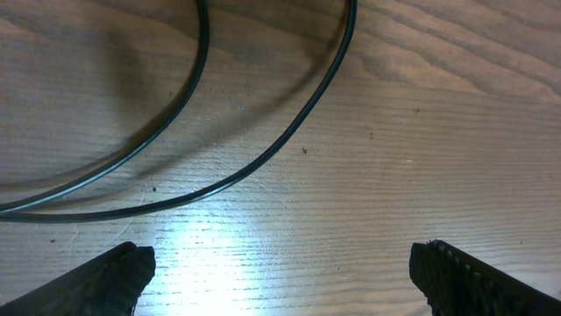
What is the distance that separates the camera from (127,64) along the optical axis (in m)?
0.137

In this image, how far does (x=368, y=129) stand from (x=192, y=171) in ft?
0.372

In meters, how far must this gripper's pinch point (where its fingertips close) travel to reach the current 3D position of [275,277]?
0.109

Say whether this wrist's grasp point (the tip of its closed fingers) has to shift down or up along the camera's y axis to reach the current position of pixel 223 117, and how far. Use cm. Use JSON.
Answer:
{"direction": "up", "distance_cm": 5.7}

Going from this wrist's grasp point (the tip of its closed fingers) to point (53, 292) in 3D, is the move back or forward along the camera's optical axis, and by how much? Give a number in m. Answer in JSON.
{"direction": "back", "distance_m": 0.035}

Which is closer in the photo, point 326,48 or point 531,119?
point 326,48

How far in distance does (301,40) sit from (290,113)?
0.041 meters

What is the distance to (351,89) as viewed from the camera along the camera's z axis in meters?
0.176

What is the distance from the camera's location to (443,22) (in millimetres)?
184

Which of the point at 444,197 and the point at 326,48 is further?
the point at 444,197

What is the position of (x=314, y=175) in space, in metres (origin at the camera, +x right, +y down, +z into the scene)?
(0.020, 0.011, 0.183)

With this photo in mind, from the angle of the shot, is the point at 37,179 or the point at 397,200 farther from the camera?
the point at 397,200

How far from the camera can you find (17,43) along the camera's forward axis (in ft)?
0.404

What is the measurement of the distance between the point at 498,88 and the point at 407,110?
83mm

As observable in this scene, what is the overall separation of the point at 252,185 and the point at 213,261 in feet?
0.176

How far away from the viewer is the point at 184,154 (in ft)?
0.511

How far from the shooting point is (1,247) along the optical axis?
0.460ft

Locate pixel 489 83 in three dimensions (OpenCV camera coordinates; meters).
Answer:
(0.153, -0.055, 0.208)

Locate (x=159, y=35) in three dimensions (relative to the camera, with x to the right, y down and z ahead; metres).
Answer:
(-0.061, -0.060, 0.138)

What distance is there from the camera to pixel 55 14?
12.5cm

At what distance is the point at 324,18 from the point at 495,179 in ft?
0.643

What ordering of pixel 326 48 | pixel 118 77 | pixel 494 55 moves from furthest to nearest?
pixel 494 55, pixel 326 48, pixel 118 77

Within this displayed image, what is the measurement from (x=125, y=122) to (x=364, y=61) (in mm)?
139

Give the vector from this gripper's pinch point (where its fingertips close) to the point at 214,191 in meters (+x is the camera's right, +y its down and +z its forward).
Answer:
(-0.039, -0.015, 0.070)

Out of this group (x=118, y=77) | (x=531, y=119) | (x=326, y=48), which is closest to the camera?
(x=118, y=77)

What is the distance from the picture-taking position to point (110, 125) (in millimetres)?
142

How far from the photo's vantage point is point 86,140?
140 mm
